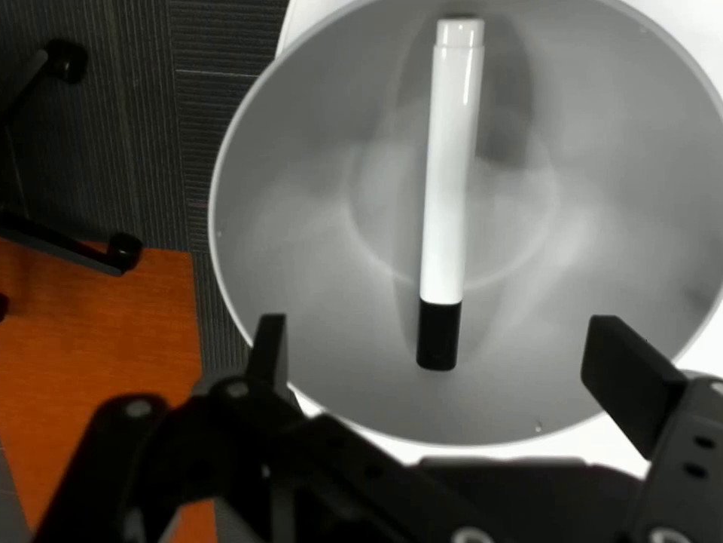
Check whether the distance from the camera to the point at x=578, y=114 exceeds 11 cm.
yes

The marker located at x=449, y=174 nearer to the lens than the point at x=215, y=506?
yes

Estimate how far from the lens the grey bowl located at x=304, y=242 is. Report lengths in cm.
Around 22.8 cm.

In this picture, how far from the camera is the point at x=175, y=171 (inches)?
I'd say 39.6 in.

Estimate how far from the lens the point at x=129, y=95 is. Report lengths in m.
About 0.953 m.

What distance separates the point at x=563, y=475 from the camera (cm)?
9.5 cm or so.

